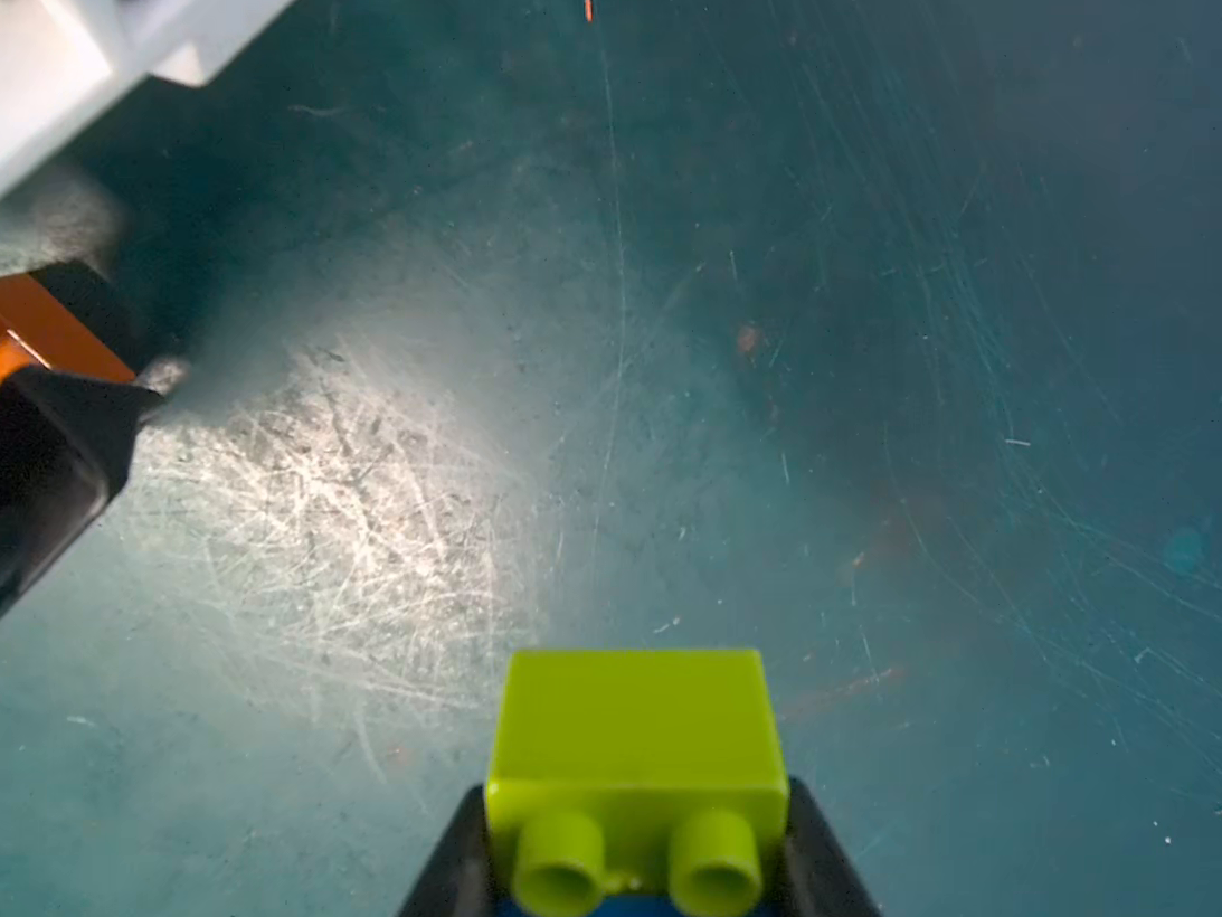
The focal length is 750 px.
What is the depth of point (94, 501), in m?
0.123
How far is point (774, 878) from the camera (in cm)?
8.4
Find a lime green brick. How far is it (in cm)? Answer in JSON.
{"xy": [637, 791], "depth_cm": 7.9}
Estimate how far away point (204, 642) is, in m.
0.197
